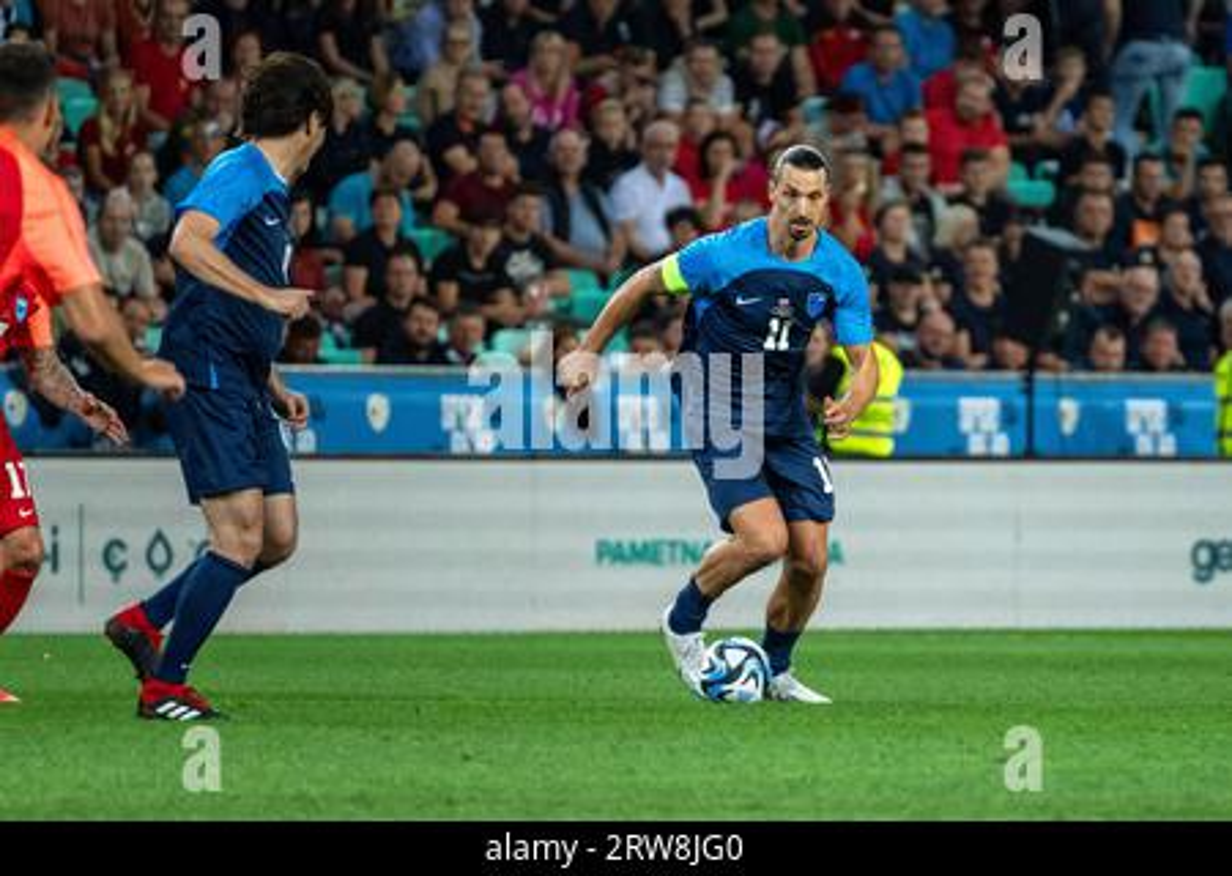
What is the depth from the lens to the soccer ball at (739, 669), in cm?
1304.7
